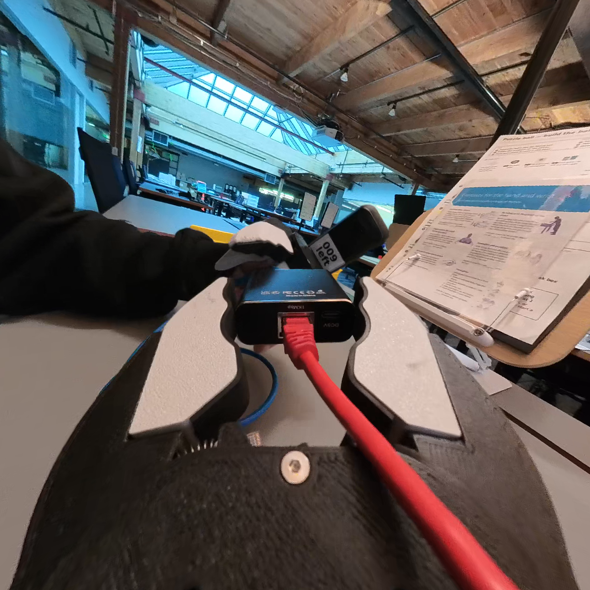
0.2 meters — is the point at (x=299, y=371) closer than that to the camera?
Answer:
no
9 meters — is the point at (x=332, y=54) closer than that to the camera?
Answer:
yes
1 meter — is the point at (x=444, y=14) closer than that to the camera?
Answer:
no
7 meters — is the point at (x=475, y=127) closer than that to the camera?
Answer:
yes
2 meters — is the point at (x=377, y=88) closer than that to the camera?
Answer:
no
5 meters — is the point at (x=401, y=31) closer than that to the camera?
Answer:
yes
